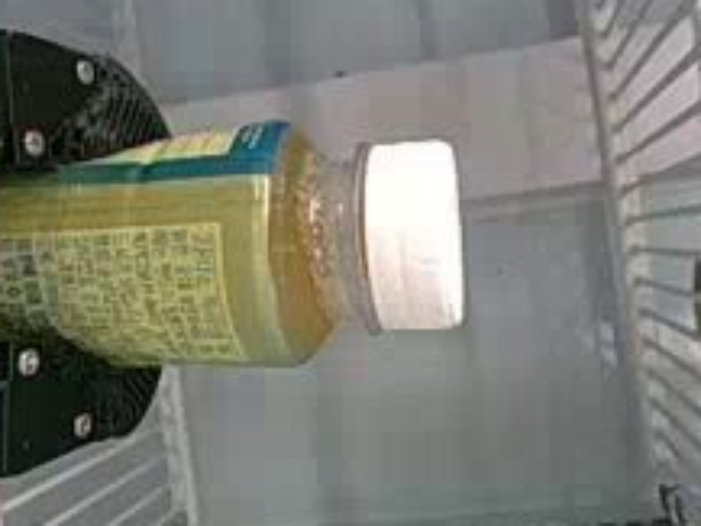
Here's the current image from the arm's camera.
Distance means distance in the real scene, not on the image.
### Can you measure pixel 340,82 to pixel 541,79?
About 11.7 cm apart.

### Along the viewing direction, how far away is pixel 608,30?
Estimated at 37.2 cm.

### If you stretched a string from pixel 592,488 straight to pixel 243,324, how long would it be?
Looks like 33.0 cm.

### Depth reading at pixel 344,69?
Estimated at 43.1 cm.

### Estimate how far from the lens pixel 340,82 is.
About 41.6 cm from the camera.

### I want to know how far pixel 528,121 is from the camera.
About 39.4 cm from the camera.

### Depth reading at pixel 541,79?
I'd say 39.1 cm.

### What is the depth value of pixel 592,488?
40.5 cm, roughly.

